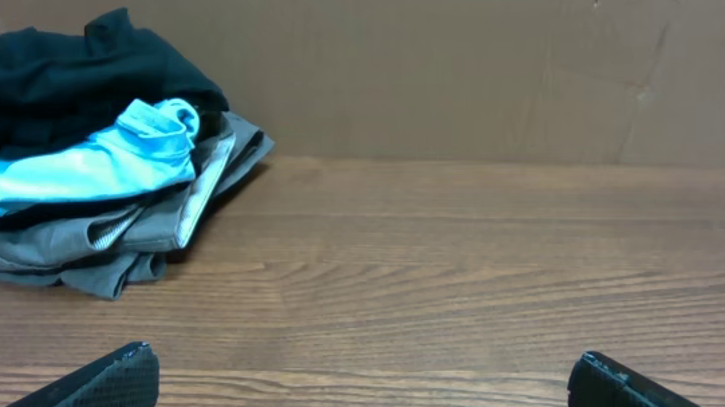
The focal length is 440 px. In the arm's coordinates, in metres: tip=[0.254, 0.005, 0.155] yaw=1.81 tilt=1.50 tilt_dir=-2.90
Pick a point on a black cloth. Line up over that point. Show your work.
Black cloth: at (36, 87)
Where the gripper would land: below the image
Offset right in the image ~ -0.250 m
Offset up in the image ~ 0.263 m
Image right, in the arm's axes = (cos(yaw), sin(yaw)) = (cos(1.81), sin(1.81)) = (-0.237, 0.972)
Image up, in the arm's axes = (-sin(yaw), cos(yaw)) = (-0.972, -0.237)
Move = offset right * image right + offset up * image up = -0.250 * (-0.237, 0.972) + 0.263 * (-0.972, -0.237) = (-0.196, -0.305) m
Target = tip + move = (0.254, 0.005) + (-0.196, -0.305) = (0.058, -0.300) m
Distance to move = sqrt((-0.196)**2 + (-0.305)**2) = 0.363 m
Already lined up (within 0.02 m)? 0.363 >= 0.02, so no
